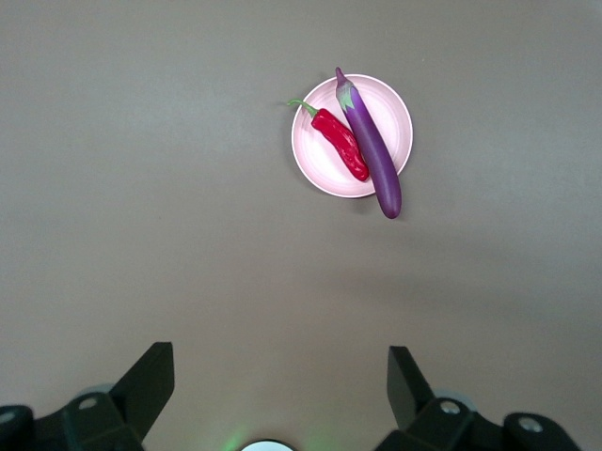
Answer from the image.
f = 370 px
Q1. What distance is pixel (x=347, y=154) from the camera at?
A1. Approximately 0.590 metres.

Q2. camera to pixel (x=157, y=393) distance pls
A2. Approximately 0.136 metres.

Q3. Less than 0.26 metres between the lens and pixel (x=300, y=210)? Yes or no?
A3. No.

